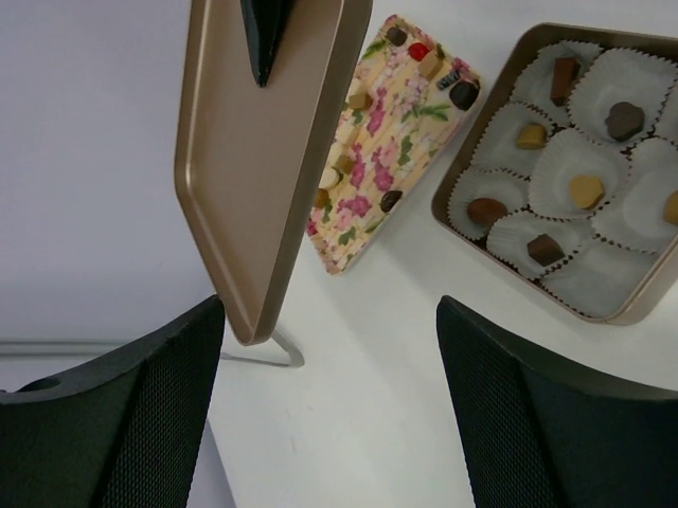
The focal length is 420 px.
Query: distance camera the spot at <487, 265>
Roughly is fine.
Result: 399 mm
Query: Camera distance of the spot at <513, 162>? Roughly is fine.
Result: 390 mm
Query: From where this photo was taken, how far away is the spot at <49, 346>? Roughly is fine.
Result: 754 mm
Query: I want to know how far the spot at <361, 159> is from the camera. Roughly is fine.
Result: 551 mm
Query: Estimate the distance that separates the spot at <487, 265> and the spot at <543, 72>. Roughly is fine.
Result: 180 mm
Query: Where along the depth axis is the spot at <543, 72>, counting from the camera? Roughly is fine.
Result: 369 mm
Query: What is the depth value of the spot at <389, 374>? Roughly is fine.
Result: 472 mm
